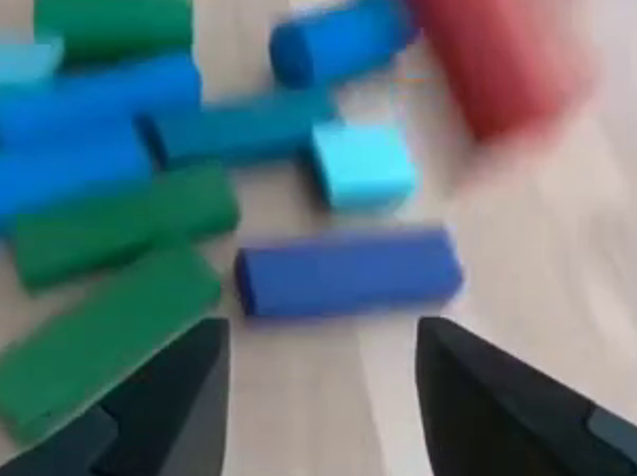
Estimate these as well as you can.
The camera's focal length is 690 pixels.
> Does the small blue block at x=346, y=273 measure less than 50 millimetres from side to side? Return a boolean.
True
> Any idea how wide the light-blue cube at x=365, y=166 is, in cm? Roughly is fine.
4 centimetres.
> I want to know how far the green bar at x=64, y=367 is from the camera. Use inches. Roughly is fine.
8 inches.
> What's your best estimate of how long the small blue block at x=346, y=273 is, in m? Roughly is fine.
0.08 metres.
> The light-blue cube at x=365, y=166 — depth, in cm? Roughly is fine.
25 centimetres.
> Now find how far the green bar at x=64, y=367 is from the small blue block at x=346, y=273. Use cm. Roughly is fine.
9 centimetres.
